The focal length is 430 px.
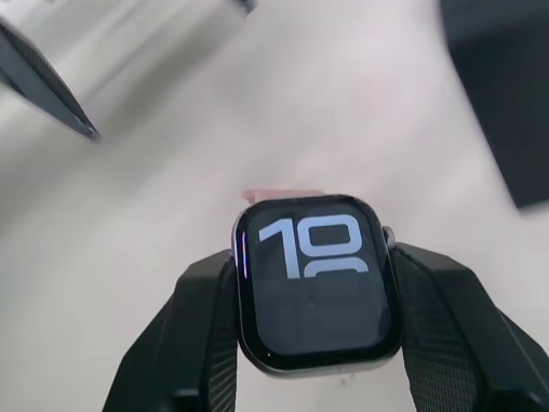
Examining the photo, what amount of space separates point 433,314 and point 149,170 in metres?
0.20

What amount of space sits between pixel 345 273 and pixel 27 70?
12.0 centimetres

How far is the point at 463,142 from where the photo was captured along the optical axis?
197mm

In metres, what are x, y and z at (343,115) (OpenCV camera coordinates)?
(0.035, -0.046, 0.221)

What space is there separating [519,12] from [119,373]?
23.8cm

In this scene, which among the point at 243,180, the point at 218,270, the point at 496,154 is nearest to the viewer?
the point at 218,270

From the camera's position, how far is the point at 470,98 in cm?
20.1

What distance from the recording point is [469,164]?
0.19 meters

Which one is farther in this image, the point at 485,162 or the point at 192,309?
the point at 485,162

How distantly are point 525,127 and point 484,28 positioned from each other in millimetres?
60

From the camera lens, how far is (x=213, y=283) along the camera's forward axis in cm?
8.1

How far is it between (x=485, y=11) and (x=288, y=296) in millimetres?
199

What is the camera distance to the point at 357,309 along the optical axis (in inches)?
3.45

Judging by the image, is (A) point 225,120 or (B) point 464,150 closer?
(B) point 464,150

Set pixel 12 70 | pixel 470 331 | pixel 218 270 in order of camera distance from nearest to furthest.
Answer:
1. pixel 470 331
2. pixel 218 270
3. pixel 12 70

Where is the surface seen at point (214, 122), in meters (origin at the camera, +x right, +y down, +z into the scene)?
(-0.034, -0.046, 0.242)

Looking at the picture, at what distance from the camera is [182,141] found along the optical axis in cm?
24.3

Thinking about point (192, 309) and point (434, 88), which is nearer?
point (192, 309)

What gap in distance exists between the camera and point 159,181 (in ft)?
0.77

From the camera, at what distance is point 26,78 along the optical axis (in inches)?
5.38

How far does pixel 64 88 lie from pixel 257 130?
107 millimetres

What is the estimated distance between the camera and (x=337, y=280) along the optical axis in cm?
9.0

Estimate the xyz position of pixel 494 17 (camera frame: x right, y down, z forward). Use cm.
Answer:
(10.9, -9.3, 21.2)
